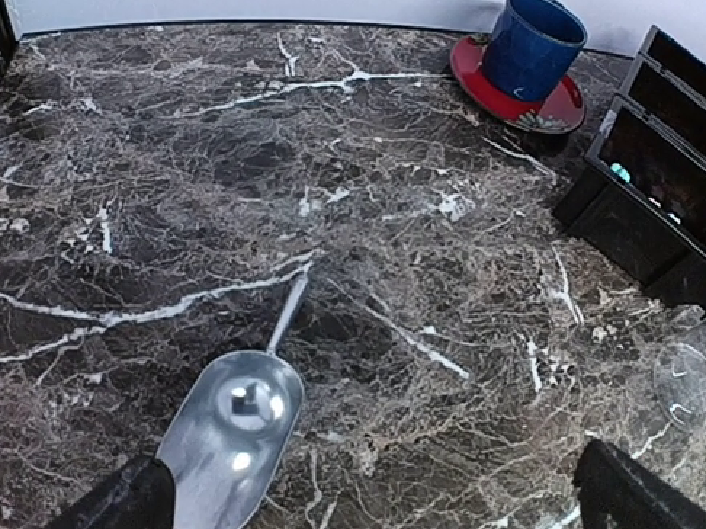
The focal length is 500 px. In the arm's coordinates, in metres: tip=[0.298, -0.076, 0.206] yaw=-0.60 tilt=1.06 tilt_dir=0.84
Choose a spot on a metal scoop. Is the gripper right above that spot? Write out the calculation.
Metal scoop: pixel (224, 442)
Going straight down, the gripper lands at: (295, 515)
Offset right in the picture ≈ -0.039 m
Offset up in the picture ≈ 0.031 m
Picture right, in the arm's axes = (cos(yaw), sin(yaw)) = (cos(-0.60), sin(-0.60)) = (0.825, -0.565)
Picture up, in the arm's axes = (-sin(yaw), cos(yaw)) = (0.565, 0.825)
Move = offset right × picture right + offset up × picture up = -0.039 × (0.825, -0.565) + 0.031 × (0.565, 0.825) = (-0.015, 0.048) m
Target = tip + move = (0.298, -0.076) + (-0.015, 0.048) = (0.283, -0.028) m
Length of the move = √((-0.015)² + 0.048²) = 0.050 m
Lined up (within 0.02 m)? 0.050 ≥ 0.02, so no
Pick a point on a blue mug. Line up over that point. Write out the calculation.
Blue mug: pixel (538, 37)
Going straight down, the gripper lands at: (295, 515)
Offset right in the picture ≈ 0.183 m
Offset up in the picture ≈ 0.370 m
Picture right, in the arm's axes = (cos(yaw), sin(yaw)) = (cos(-0.60), sin(-0.60)) = (0.825, -0.565)
Picture up, in the arm's axes = (-sin(yaw), cos(yaw)) = (0.565, 0.825)
Move = offset right × picture right + offset up × picture up = 0.183 × (0.825, -0.565) + 0.370 × (0.565, 0.825) = (0.360, 0.202) m
Target = tip + move = (0.298, -0.076) + (0.360, 0.202) = (0.658, 0.126) m
Length of the move = √(0.360² + 0.202²) = 0.413 m
Lined up to begin with (within 0.02 m)? 0.413 ≥ 0.02, so no
